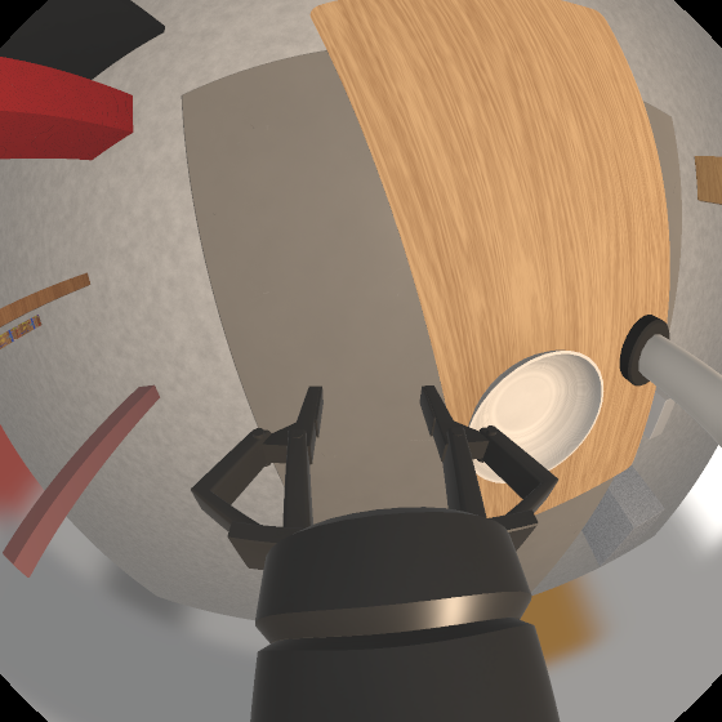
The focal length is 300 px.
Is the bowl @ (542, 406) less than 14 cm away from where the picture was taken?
No
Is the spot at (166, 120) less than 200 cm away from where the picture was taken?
Yes
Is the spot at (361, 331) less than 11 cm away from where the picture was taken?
No
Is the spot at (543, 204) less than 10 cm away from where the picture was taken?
No
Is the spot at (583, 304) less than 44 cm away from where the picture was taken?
Yes
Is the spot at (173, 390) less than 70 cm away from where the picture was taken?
No
